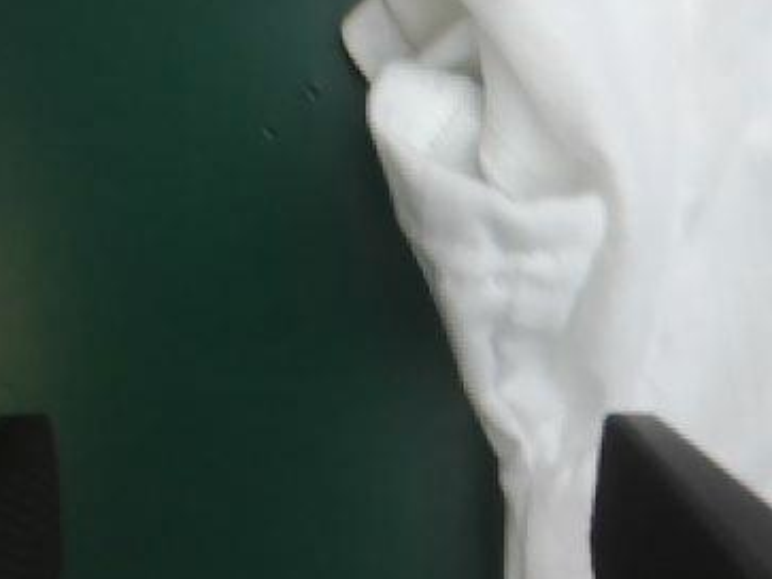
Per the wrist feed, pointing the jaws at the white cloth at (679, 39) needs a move up.
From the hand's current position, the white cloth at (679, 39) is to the right.
